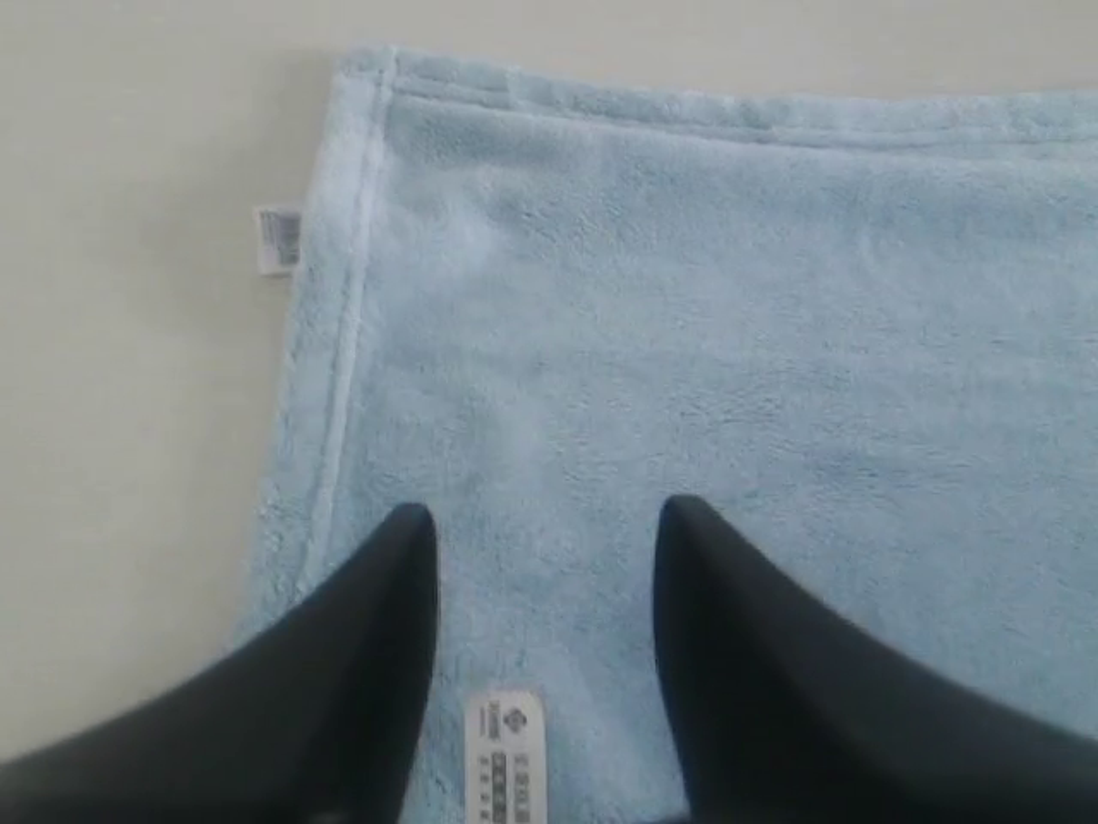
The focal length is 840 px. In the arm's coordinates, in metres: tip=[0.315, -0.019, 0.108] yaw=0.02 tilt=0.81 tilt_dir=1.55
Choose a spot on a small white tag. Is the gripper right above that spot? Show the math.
Small white tag: pixel (275, 237)
Where the gripper would land: (531, 688)
Gap right in the picture ≈ -0.093 m
Gap up in the picture ≈ 0.153 m
Picture right, in the arm's axes = (cos(yaw), sin(yaw)) = (cos(0.02), sin(0.02)) = (1.000, 0.020)
Picture up, in the arm's axes = (-sin(yaw), cos(yaw)) = (-0.020, 1.000)
Move = gap right · picture right + gap up · picture up = -0.093 · (1.000, 0.020) + 0.153 · (-0.020, 1.000) = (-0.096, 0.151) m
Target = tip + move = (0.315, -0.019) + (-0.096, 0.151) = (0.219, 0.132) m
Length of the move = √((-0.096)² + 0.151²) = 0.179 m
Lined up (within 0.02 m)? 0.179 ≥ 0.02, so no
